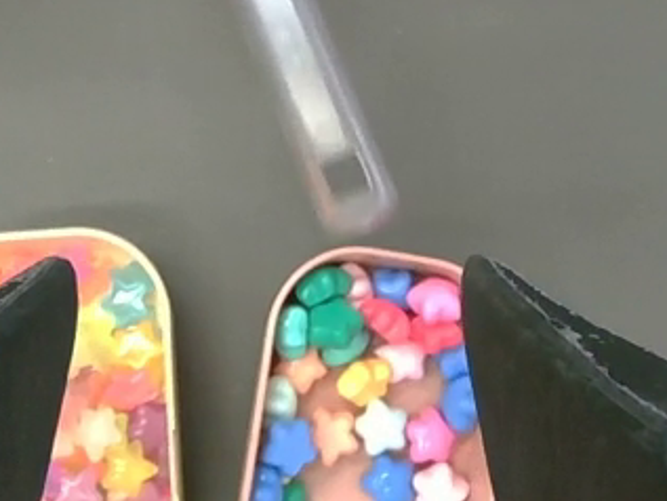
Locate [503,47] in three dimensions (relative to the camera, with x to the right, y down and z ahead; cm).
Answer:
(8.6, -10.3, 41.3)

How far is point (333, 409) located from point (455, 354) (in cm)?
5.9

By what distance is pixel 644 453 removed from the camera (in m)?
0.08

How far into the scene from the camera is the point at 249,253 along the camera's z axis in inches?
15.12

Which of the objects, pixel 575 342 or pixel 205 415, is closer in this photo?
pixel 575 342

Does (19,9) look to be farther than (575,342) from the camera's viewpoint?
Yes

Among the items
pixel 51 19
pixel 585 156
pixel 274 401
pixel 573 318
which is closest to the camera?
pixel 573 318

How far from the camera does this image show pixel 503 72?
1.349ft

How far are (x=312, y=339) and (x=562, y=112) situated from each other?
0.17 m

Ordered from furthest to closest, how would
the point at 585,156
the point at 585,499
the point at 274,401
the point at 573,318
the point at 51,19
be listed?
the point at 585,156, the point at 51,19, the point at 274,401, the point at 573,318, the point at 585,499

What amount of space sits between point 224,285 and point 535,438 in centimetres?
28.1

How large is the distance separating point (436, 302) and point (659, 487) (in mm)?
287

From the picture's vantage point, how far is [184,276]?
0.38 metres

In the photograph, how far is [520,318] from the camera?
4.59 inches

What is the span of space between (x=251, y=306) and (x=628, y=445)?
30.6 centimetres

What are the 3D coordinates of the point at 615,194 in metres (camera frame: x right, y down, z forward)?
(0.138, -0.028, 0.412)

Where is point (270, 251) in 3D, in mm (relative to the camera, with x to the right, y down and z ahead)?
(-30, 0, 385)

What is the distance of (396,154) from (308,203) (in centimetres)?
4.9

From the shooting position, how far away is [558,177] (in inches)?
16.10

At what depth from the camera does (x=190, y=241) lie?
0.38 meters

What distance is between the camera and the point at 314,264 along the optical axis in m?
0.35

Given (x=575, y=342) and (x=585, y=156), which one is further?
(x=585, y=156)

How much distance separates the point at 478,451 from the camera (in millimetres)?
377
